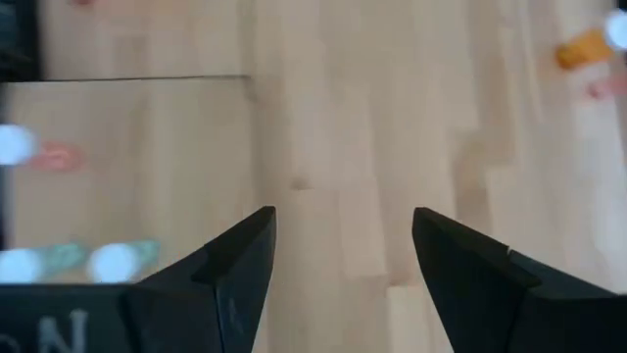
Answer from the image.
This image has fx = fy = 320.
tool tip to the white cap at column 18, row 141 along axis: 10.2 cm
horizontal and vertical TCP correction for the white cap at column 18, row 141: 20.3 cm to the left, then 0.5 cm up
